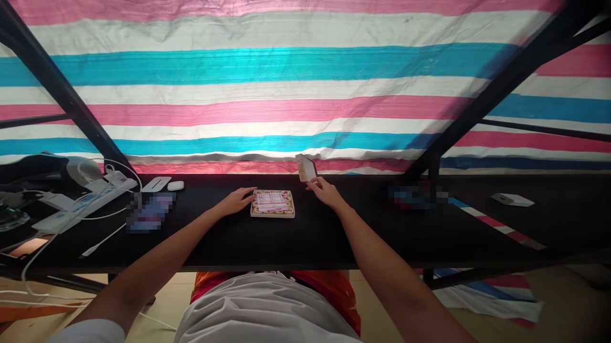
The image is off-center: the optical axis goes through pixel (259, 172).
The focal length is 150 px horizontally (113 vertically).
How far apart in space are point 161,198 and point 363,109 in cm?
69.9

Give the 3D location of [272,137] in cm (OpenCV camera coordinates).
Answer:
(4.2, -15.0, 49.1)

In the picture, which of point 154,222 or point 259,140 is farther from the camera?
point 259,140

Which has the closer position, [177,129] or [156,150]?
[177,129]

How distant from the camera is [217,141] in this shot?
0.50 m

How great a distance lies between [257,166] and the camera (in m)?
0.59

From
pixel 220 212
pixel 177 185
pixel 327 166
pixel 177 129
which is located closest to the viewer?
pixel 220 212

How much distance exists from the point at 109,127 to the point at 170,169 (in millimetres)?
241

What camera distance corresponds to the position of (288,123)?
456 mm

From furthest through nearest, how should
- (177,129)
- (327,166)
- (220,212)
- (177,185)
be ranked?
(327,166)
(177,185)
(177,129)
(220,212)

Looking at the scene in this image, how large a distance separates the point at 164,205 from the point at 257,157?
35.6 centimetres

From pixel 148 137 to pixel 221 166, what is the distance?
10.17 inches

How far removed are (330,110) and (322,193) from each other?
30.7 centimetres

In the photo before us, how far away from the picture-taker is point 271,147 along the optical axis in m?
0.53

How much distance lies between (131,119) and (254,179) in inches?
19.54

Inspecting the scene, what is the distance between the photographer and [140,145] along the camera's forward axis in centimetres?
51.6

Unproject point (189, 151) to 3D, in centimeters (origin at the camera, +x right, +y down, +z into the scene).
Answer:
(-25.0, -10.0, 54.0)

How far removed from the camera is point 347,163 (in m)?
0.59

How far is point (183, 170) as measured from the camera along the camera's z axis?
0.61m

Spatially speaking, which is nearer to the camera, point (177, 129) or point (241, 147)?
point (177, 129)

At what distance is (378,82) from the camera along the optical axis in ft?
1.32

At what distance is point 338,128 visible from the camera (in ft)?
1.59

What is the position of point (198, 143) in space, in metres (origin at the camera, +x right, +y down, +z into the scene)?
(-0.205, -0.126, 0.506)
